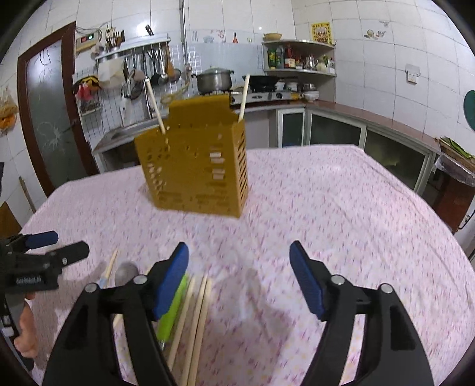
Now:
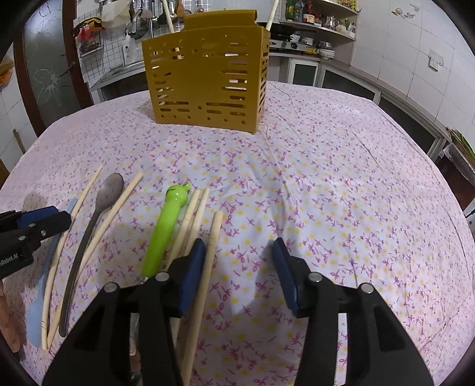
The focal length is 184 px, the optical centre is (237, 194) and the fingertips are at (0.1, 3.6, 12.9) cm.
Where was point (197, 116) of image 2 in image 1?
[190, 206]
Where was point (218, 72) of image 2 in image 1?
[201, 169]
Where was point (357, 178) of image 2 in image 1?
[329, 248]
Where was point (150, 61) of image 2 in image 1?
[144, 156]
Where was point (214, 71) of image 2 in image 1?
[198, 169]
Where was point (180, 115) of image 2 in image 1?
[175, 204]
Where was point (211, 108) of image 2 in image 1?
[201, 199]
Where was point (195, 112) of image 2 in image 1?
[188, 202]
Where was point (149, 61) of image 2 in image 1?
[143, 156]
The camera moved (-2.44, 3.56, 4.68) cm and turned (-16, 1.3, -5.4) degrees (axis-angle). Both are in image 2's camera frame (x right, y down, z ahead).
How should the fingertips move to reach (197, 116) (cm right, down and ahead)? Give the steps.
Same point in image 1: (190, 206)
Lens distortion: too large to triangulate
Estimated depth ≈ 21.8 cm
Right of the camera ≈ -5.2 cm
Down from the camera ≈ -10.2 cm
From the fingertips = (right, down, depth) - fingertips = (-5.2, -10.2, 21.8) - (0.1, 3.6, 12.9) = (-5.3, -13.8, 8.9) cm
If I closed now, would that point be between the fingertips? no
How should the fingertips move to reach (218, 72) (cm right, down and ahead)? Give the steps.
Same point in image 1: (201, 169)
Lens distortion: too large to triangulate
Estimated depth ≈ 16.9 cm
Right of the camera ≈ -2.2 cm
Down from the camera ≈ -13.6 cm
From the fingertips = (right, down, depth) - fingertips = (-2.2, -13.6, 16.9) - (0.1, 3.6, 12.9) = (-2.3, -17.2, 4.0) cm
If I closed now, would that point be between the fingertips? no
